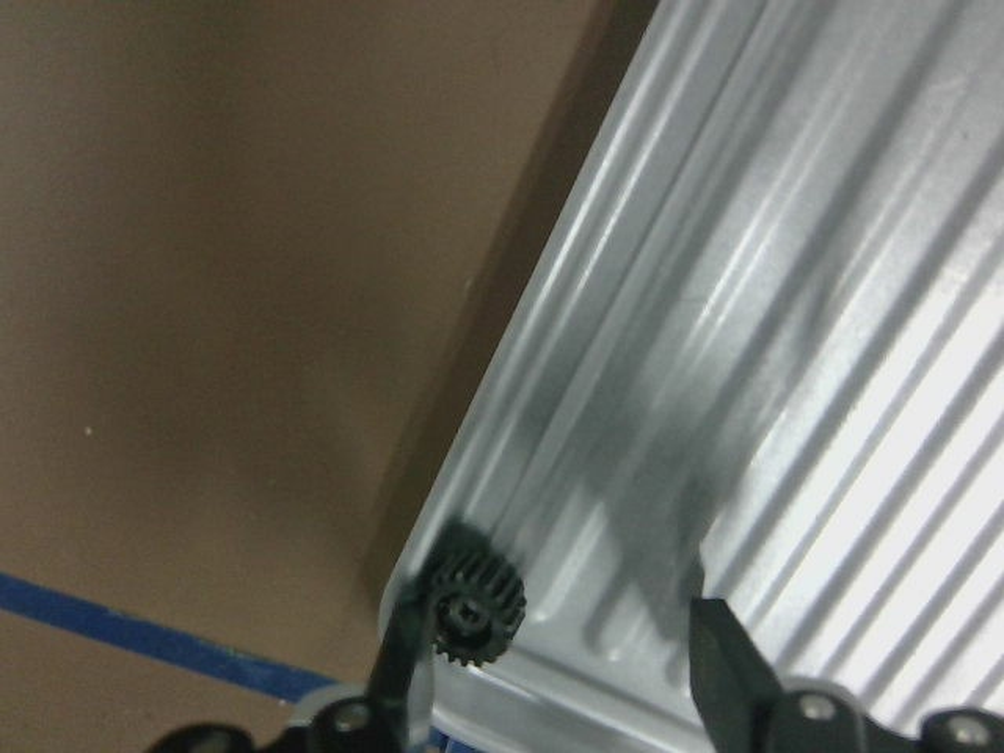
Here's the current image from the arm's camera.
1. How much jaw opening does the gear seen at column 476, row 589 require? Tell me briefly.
The breadth of the gear seen at column 476, row 589 is about 0.019 m.
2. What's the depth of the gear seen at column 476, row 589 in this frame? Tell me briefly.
The gear seen at column 476, row 589 lies at roughly 0.147 m from the camera.
